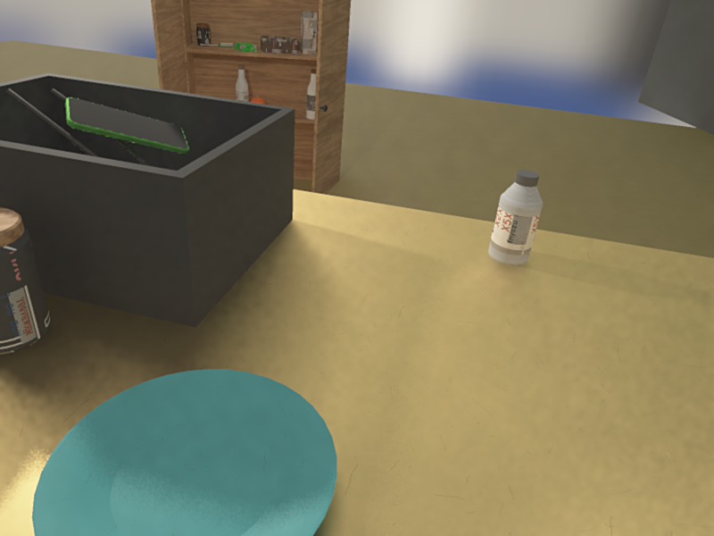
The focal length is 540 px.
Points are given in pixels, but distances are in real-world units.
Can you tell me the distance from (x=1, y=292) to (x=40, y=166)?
0.427ft

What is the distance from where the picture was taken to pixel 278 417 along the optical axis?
1.519 ft

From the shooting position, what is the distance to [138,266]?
56.2 centimetres

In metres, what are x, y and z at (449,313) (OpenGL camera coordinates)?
(0.110, -0.054, -0.645)

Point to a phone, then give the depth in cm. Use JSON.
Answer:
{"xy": [125, 126], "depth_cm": 67.9}

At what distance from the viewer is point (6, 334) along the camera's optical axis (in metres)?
0.509

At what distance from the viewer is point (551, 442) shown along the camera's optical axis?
1.570 feet

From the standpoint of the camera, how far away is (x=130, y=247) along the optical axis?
21.76 inches

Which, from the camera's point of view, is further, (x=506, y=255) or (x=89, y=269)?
(x=506, y=255)

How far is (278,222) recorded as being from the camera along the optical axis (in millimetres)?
778

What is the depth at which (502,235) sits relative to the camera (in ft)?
2.466

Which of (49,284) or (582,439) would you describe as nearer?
(582,439)

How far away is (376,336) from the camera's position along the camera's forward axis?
594 mm

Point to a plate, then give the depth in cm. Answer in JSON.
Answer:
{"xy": [191, 462], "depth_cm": 42.6}

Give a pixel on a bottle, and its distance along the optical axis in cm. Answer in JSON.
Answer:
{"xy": [517, 220], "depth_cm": 73.2}

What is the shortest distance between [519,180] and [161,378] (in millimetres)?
509

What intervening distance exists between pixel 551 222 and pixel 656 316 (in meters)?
2.006

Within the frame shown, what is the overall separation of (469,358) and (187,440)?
0.292 m

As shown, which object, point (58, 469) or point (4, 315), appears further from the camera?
point (4, 315)

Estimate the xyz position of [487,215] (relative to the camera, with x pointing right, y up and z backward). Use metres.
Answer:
(0.629, 0.251, -2.598)
